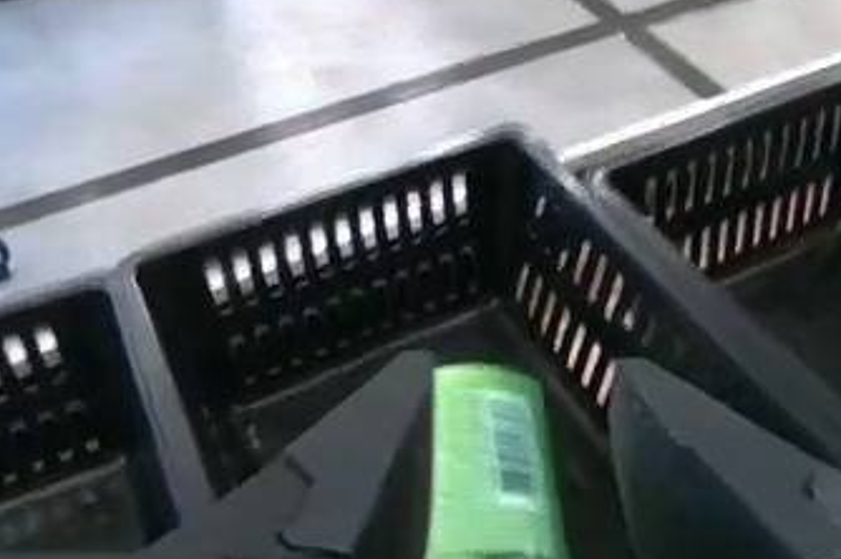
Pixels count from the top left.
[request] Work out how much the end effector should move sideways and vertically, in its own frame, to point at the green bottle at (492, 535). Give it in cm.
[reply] left 0.1 cm, down 5.6 cm
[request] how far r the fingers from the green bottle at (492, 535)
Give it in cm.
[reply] 7.1 cm
